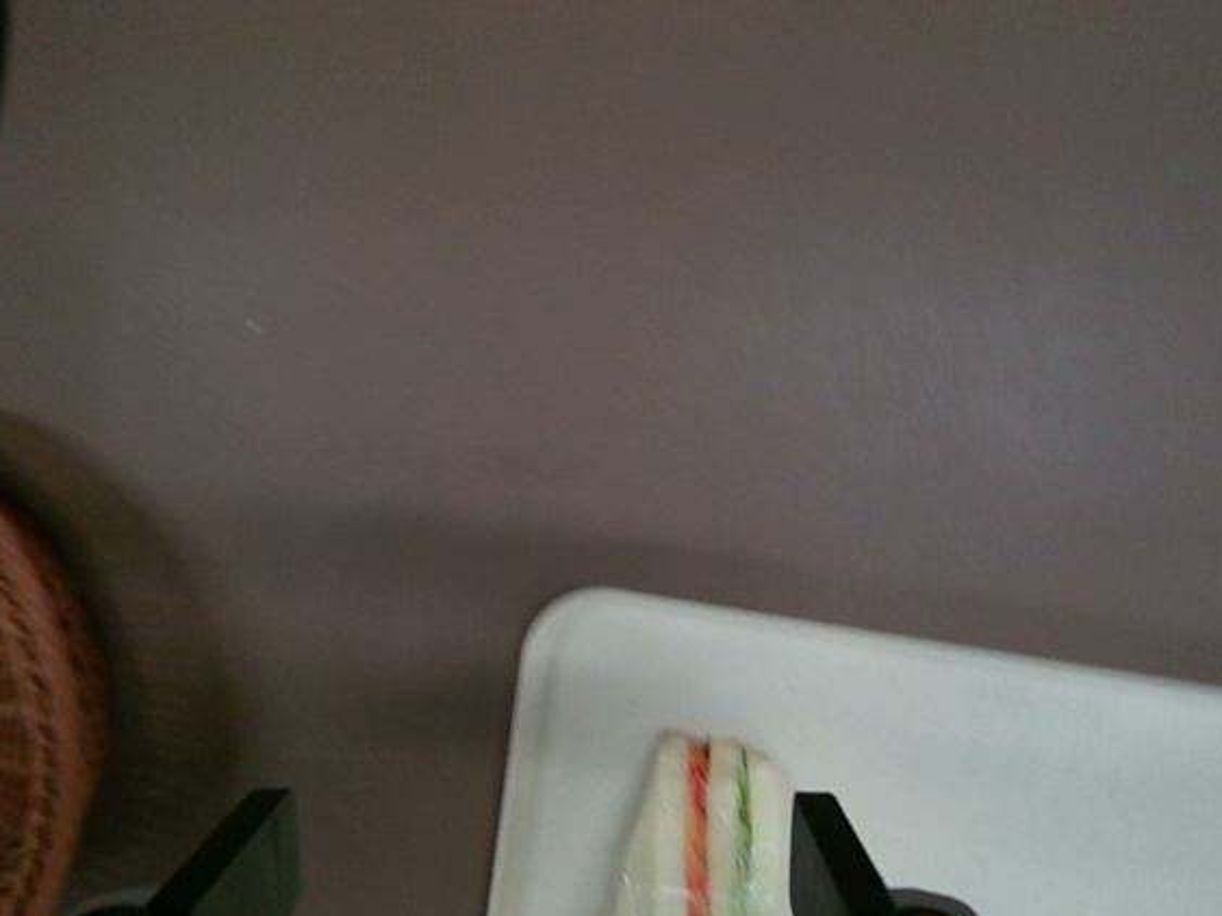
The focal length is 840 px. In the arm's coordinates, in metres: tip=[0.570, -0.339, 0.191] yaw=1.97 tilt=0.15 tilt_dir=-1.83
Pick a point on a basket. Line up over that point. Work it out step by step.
Basket: at (35, 710)
Where the gripper would land: (636, 624)
Gap right in the image ~ -0.227 m
Gap up in the image ~ -0.025 m
Image right, in the arm's axes = (cos(yaw), sin(yaw)) = (cos(1.97), sin(1.97)) = (-0.389, 0.921)
Image up, in the arm's axes = (-sin(yaw), cos(yaw)) = (-0.921, -0.389)
Move = gap right * image right + gap up * image up = -0.227 * (-0.389, 0.921) + (-0.025) * (-0.921, -0.389) = (0.111, -0.199) m
New position = tip + move = (0.570, -0.339) + (0.111, -0.199) = (0.681, -0.538) m
Distance to move = sqrt(0.111**2 + (-0.199)**2) = 0.228 m
Lined up before moving (within 0.02 m)? 0.228 >= 0.02, so no
